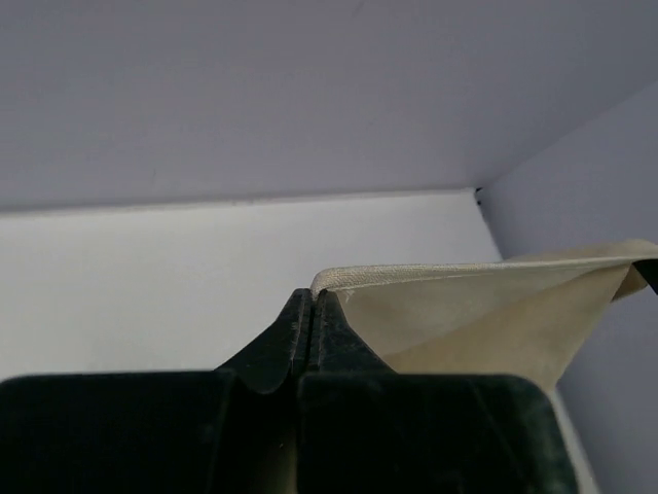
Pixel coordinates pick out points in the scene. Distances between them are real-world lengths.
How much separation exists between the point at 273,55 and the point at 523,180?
0.632m

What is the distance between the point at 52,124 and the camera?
347 mm

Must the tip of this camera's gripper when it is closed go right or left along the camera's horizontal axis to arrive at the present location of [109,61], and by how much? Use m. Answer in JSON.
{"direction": "left", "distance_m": 0.165}

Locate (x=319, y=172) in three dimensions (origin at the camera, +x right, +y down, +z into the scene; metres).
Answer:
(-0.018, -0.115, 0.576)

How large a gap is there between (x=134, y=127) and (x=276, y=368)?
38.0 cm

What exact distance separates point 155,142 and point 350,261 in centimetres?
33.4

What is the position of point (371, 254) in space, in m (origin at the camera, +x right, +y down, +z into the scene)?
(0.065, 0.003, 0.664)

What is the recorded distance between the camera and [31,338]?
16.15 inches

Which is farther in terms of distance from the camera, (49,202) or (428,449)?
(49,202)

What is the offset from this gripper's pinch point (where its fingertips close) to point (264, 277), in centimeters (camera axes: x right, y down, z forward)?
(-8.7, 1.8, 40.8)

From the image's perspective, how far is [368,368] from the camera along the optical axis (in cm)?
7.7

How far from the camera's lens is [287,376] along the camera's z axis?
0.235ft

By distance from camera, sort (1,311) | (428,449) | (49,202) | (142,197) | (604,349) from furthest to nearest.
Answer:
1. (604,349)
2. (142,197)
3. (49,202)
4. (1,311)
5. (428,449)

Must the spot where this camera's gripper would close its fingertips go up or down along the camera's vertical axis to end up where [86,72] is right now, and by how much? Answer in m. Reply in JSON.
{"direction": "up", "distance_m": 0.156}

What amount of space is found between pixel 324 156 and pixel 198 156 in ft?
0.547

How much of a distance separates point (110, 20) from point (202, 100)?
0.106m

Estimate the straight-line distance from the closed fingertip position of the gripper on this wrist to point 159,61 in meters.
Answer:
0.273

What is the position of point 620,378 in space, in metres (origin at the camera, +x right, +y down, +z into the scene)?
(0.496, 0.215, 0.684)

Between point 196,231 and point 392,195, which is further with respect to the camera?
point 392,195

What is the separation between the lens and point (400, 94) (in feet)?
1.502

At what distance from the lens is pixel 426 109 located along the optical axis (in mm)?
506

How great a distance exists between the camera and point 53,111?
33.4 cm

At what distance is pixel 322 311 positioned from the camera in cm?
11.6

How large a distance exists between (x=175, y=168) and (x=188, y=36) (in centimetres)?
18.6

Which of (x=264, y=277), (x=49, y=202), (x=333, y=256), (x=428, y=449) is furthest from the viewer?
(x=333, y=256)

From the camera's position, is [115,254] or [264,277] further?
[264,277]

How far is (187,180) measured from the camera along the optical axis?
494 millimetres
